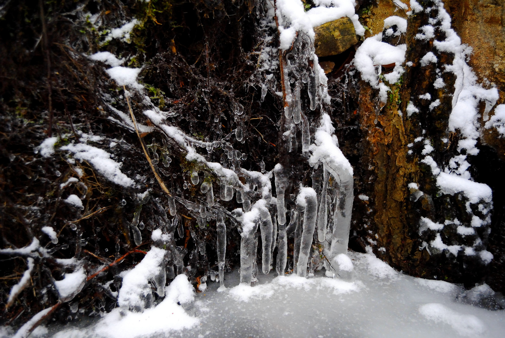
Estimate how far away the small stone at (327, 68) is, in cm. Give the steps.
Edge pixels: (319, 65), (335, 65)
Real size ≈ 4.1 cm
Size in pixels = 335 - 319 = 16 px
Focal length ≈ 300 px
Depth = focal length * real size / size in pixels = 300 * 4.1 / 16 = 76.9 cm
